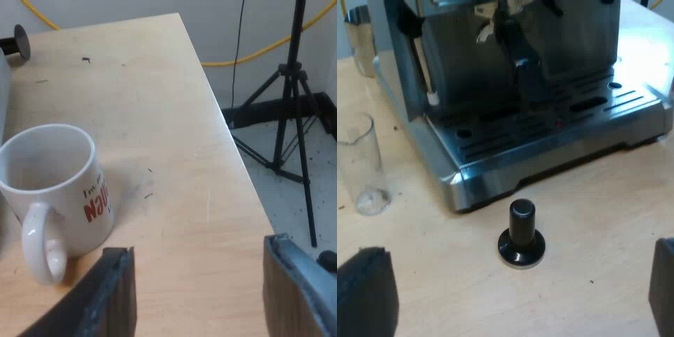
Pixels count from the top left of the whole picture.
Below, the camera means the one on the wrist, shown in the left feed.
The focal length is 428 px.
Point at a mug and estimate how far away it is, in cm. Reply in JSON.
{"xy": [51, 189], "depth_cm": 32.8}
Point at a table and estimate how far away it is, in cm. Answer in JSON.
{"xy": [170, 140], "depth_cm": 50.6}
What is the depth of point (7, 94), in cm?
54.6
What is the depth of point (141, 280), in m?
0.377
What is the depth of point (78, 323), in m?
0.081
